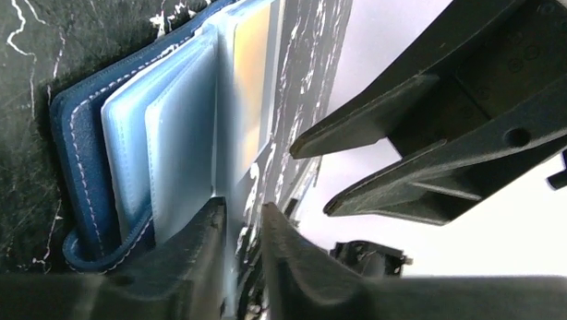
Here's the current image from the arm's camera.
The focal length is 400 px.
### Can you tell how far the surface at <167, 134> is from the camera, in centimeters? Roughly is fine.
12 cm

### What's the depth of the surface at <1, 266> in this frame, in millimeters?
83 mm

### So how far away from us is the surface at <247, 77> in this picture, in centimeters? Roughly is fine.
18 cm

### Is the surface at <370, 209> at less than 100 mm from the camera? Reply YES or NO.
NO

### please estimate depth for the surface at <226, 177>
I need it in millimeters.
179 mm

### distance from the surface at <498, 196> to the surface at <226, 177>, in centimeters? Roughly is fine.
62 cm

